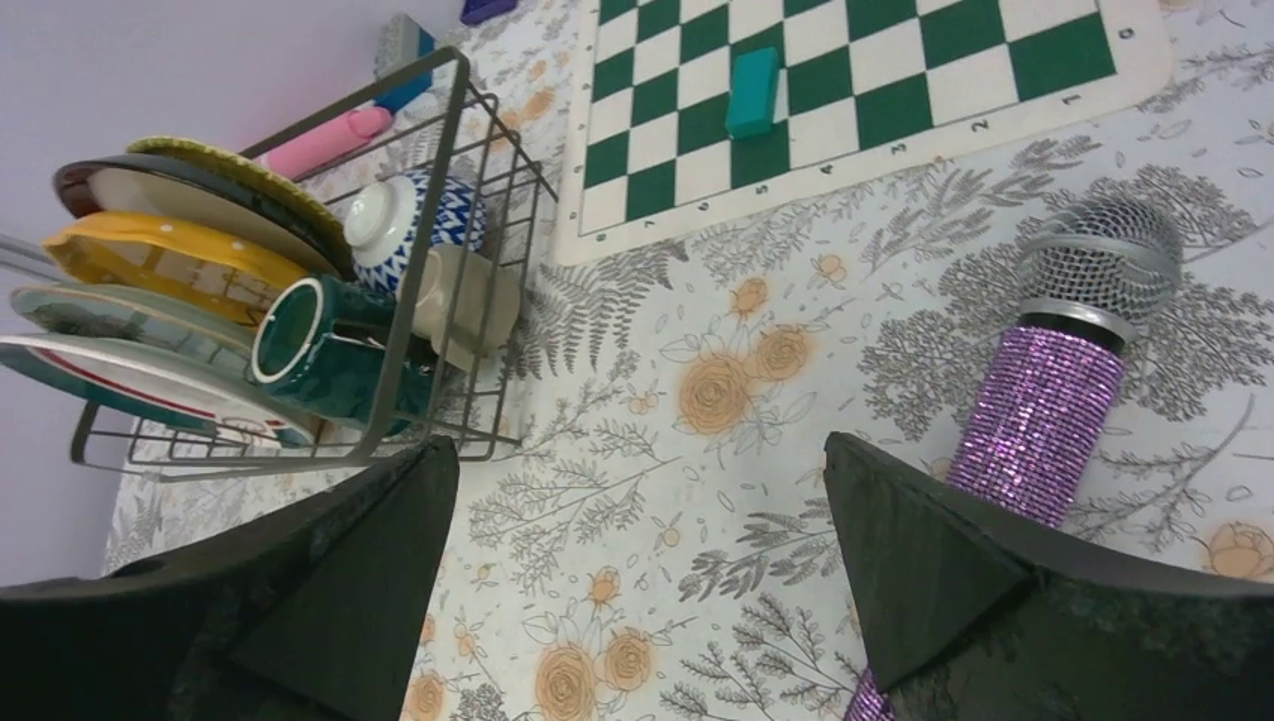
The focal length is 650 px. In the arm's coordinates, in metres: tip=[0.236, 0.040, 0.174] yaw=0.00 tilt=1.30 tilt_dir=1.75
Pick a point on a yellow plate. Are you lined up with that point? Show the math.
Yellow plate: at (170, 256)
Going straight down, the gripper lands at: (858, 529)
Error right in the picture ≈ -0.387 m
Error up in the picture ≈ 0.189 m
Picture right, in the arm's axes = (cos(yaw), sin(yaw)) = (cos(0.00), sin(0.00)) = (1.000, 0.000)
Picture up, in the arm's axes = (-sin(yaw), cos(yaw)) = (0.000, 1.000)
Move = error right × picture right + error up × picture up = -0.387 × (1.000, 0.000) + 0.189 × (0.000, 1.000) = (-0.387, 0.189) m
Goal = tip + move = (0.236, 0.040) + (-0.387, 0.189) = (-0.151, 0.229) m
Length of the move = √((-0.387)² + 0.189²) = 0.431 m
Lined up (within 0.02 m)? 0.431 ≥ 0.02, so no
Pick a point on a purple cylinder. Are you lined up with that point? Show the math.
Purple cylinder: at (1050, 386)
Going straight down, the gripper lands at: (858, 529)
Error right in the picture ≈ 0.083 m
Error up in the picture ≈ 0.039 m
Picture right, in the arm's axes = (cos(yaw), sin(yaw)) = (cos(0.00), sin(0.00)) = (1.000, 0.000)
Picture up, in the arm's axes = (-sin(yaw), cos(yaw)) = (0.000, 1.000)
Move = error right × picture right + error up × picture up = 0.083 × (1.000, 0.000) + 0.039 × (0.000, 1.000) = (0.083, 0.039) m
Goal = tip + move = (0.236, 0.040) + (0.083, 0.039) = (0.319, 0.079) m
Length of the move = √(0.083² + 0.039²) = 0.092 m
Lined up (within 0.02 m)? 0.092 ≥ 0.02, so no
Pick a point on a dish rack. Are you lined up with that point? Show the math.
Dish rack: at (516, 187)
Going straight down, the gripper lands at: (858, 529)
Error right in the picture ≈ -0.199 m
Error up in the picture ≈ 0.246 m
Picture right, in the arm's axes = (cos(yaw), sin(yaw)) = (cos(0.00), sin(0.00)) = (1.000, 0.000)
Picture up, in the arm's axes = (-sin(yaw), cos(yaw)) = (0.000, 1.000)
Move = error right × picture right + error up × picture up = -0.199 × (1.000, 0.000) + 0.246 × (0.000, 1.000) = (-0.199, 0.246) m
Goal = tip + move = (0.236, 0.040) + (-0.199, 0.246) = (0.037, 0.286) m
Length of the move = √((-0.199)² + 0.246²) = 0.316 m
Lined up (within 0.02 m)? 0.316 ≥ 0.02, so no
